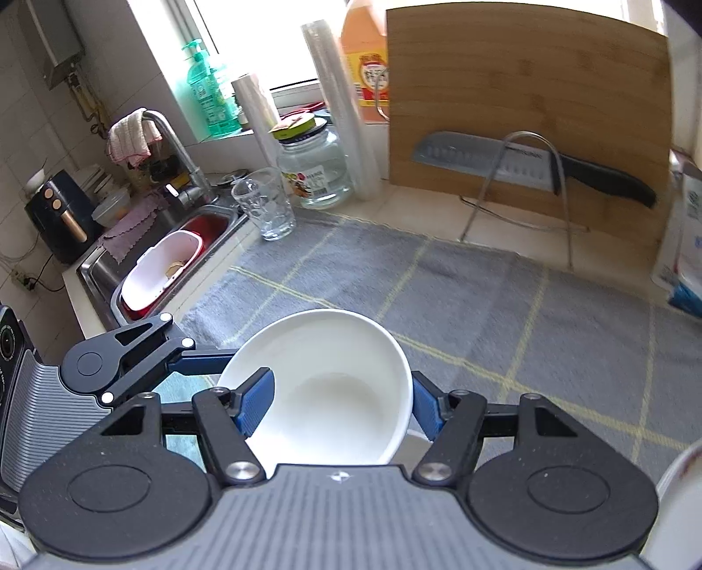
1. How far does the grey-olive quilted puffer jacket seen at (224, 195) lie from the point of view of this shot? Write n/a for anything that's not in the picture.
n/a
